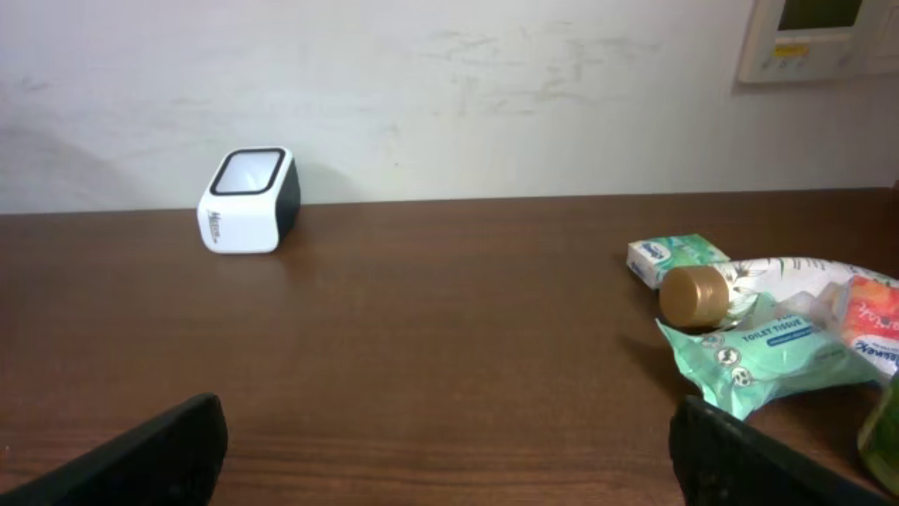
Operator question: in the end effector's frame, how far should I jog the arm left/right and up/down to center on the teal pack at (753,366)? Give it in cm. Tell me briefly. It's 18.7 cm right and 10.7 cm down.
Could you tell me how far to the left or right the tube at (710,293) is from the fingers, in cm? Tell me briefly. 19.5 cm right, roughly.
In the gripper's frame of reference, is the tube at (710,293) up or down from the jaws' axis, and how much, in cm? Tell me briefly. It's 9.6 cm down.
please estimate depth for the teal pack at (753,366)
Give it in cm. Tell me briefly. Its depth is about 27.5 cm.
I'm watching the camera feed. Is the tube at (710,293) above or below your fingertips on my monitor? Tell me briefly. In the picture, the tube at (710,293) is above the fingertips.
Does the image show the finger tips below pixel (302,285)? Yep.
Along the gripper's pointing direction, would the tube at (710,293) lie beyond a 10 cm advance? Yep.
